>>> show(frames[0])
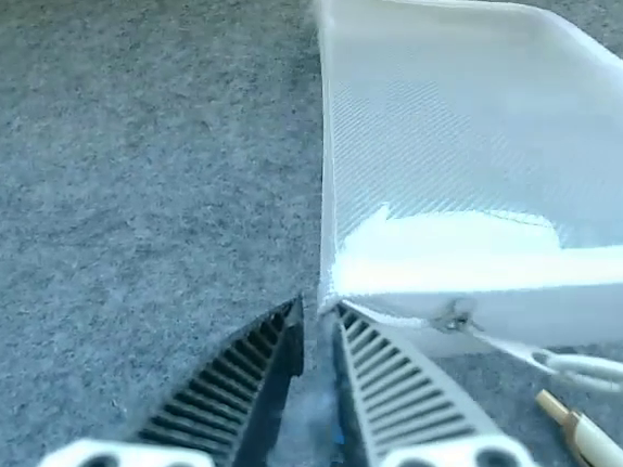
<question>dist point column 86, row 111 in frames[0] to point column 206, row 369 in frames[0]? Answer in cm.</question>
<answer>22.6 centimeters.</answer>
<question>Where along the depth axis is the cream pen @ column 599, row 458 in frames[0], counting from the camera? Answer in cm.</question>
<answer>15.9 centimeters.</answer>
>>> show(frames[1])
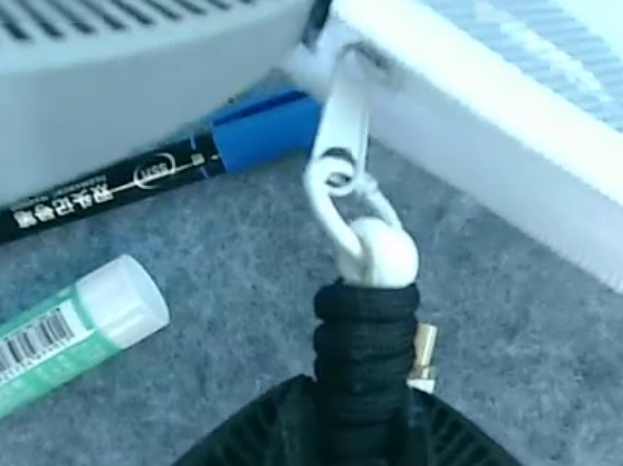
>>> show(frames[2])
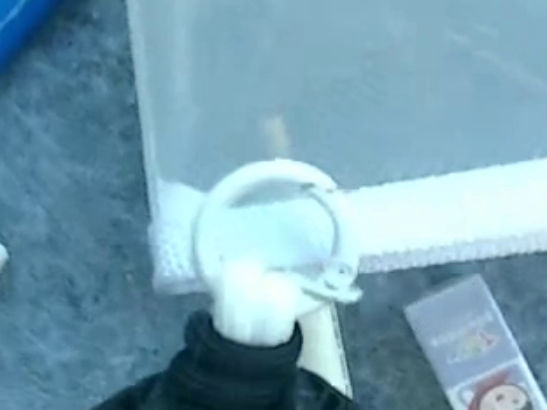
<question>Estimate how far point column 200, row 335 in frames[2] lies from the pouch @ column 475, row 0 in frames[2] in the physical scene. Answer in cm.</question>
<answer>9.2 centimeters.</answer>
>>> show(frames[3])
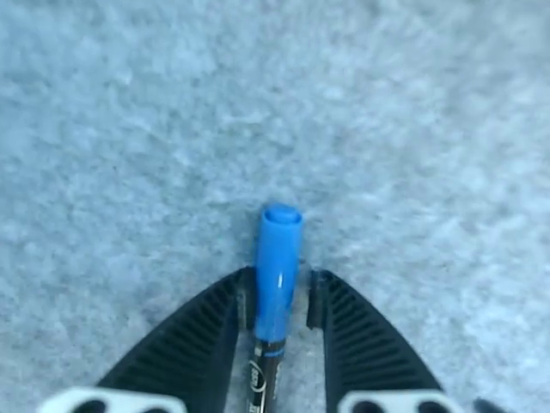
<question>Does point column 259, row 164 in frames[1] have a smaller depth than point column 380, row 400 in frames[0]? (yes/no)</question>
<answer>No.</answer>
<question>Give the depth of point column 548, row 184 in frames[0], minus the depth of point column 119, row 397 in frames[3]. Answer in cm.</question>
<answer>12.7 centimeters.</answer>
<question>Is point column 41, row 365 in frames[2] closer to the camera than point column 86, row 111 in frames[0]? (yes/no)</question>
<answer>Yes.</answer>
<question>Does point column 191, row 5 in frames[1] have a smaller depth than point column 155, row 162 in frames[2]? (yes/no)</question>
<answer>Yes.</answer>
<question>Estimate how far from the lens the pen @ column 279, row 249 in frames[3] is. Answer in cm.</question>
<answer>11.5 centimeters.</answer>
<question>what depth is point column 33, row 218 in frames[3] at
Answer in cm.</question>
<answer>12.1 centimeters.</answer>
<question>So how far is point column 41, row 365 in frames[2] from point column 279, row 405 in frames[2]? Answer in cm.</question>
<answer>7.9 centimeters.</answer>
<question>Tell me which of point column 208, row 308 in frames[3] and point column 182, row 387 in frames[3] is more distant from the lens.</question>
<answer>Point column 208, row 308 in frames[3].</answer>
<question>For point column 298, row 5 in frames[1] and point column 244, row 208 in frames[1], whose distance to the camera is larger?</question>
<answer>Point column 244, row 208 in frames[1].</answer>
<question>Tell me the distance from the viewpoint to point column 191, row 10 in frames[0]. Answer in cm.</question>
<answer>32.1 centimeters.</answer>
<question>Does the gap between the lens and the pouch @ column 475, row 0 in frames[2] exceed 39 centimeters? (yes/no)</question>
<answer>No.</answer>
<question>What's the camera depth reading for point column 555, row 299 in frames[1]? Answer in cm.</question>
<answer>18.1 centimeters.</answer>
